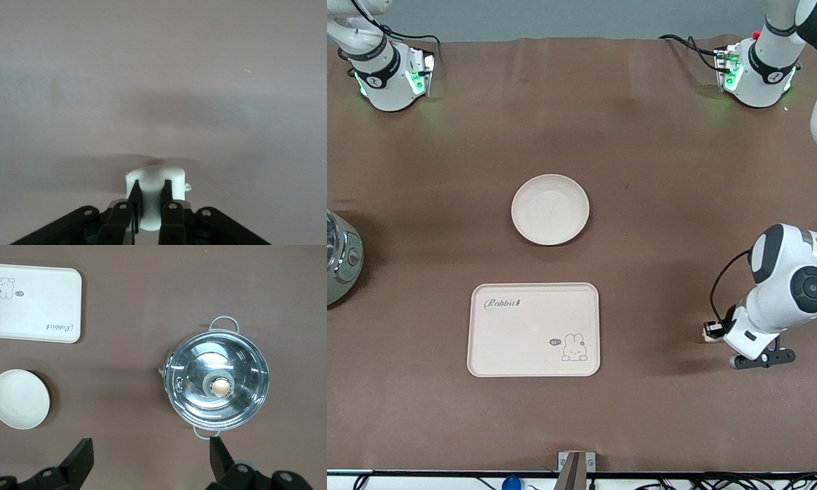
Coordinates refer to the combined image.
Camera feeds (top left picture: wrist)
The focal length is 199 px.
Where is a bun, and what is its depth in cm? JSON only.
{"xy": [153, 179], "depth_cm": 14.9}
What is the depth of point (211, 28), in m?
0.193
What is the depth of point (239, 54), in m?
0.200
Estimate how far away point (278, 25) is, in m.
0.201
